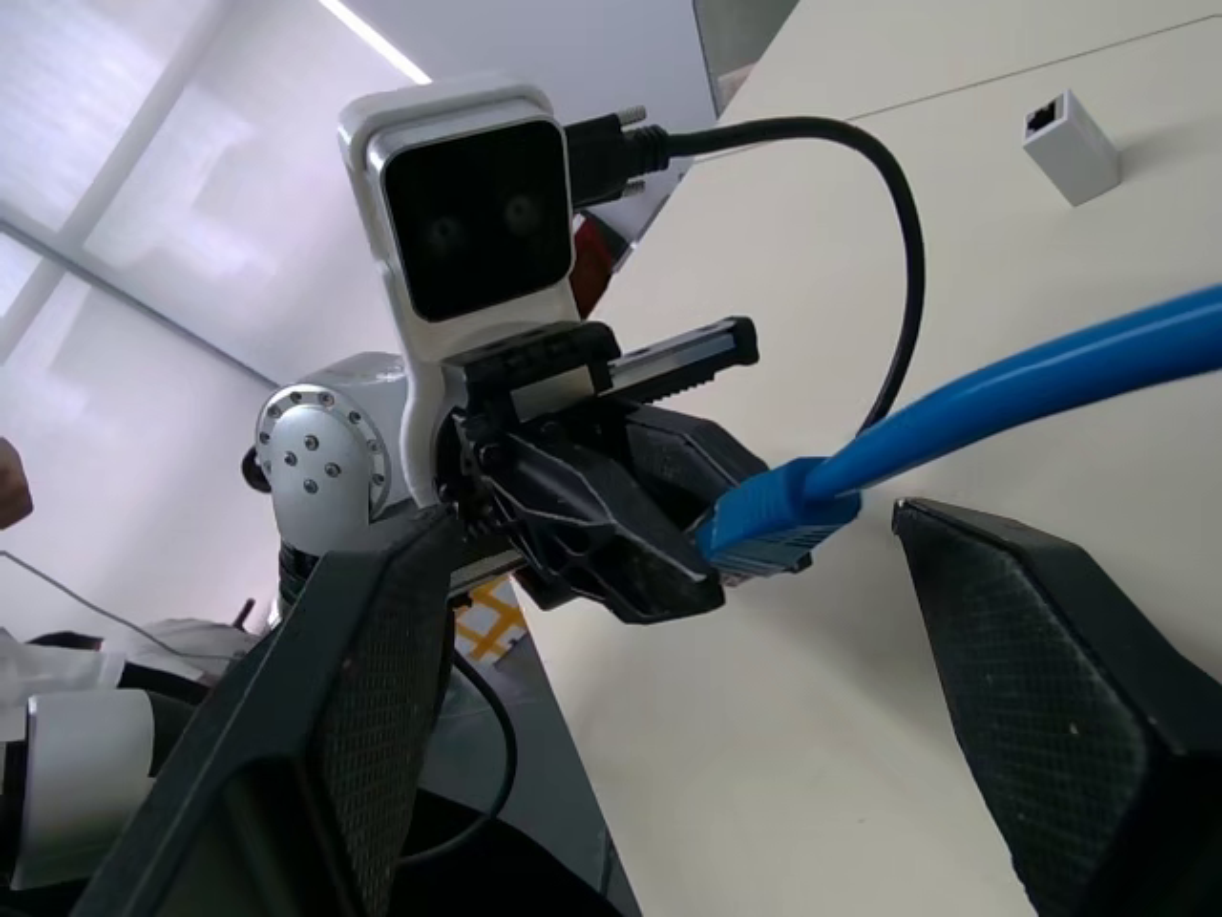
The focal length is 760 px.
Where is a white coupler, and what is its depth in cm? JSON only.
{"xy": [1070, 148], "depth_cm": 25.6}
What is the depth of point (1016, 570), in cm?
7.3
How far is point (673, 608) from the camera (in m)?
0.12
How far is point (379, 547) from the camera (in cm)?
8.2
